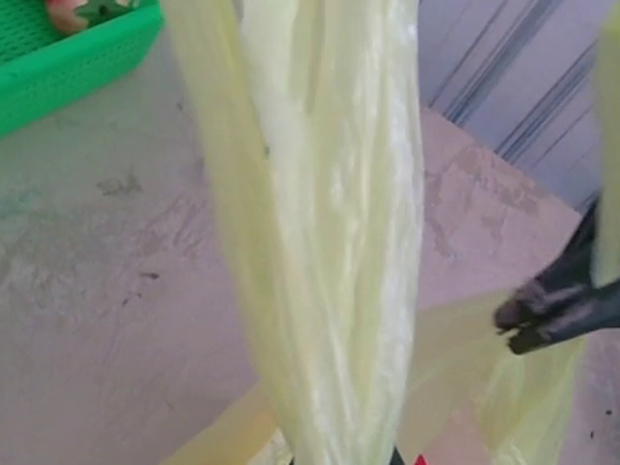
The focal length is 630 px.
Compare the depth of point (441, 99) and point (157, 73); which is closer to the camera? point (157, 73)
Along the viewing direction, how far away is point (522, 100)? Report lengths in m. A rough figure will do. approx. 0.68 metres
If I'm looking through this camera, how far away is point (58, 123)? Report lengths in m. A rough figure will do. approx. 0.46 metres
